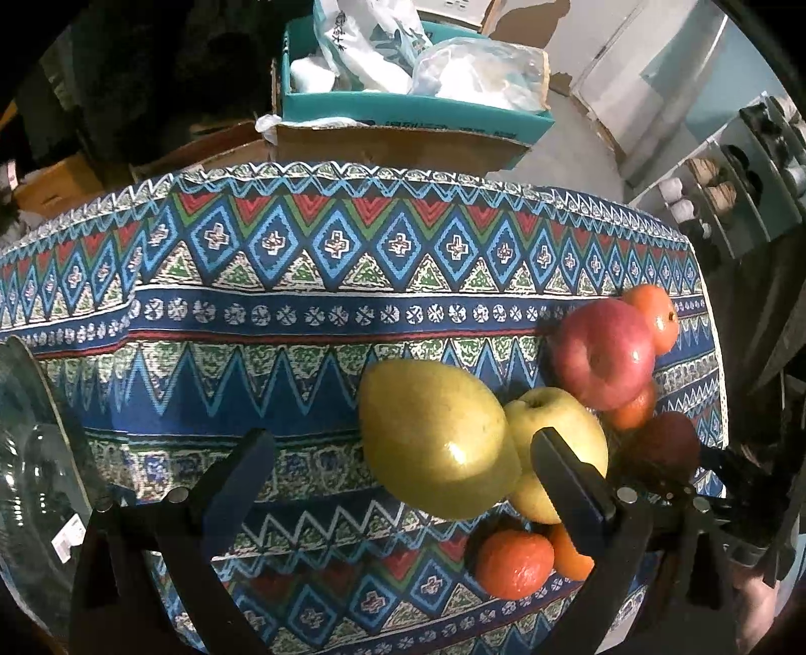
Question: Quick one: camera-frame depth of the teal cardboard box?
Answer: 10.2 inches

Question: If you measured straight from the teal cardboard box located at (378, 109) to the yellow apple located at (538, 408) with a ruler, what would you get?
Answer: 12.4 inches

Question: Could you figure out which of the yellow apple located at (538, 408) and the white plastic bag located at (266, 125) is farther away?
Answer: the white plastic bag

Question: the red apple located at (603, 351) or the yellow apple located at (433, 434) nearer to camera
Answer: the yellow apple

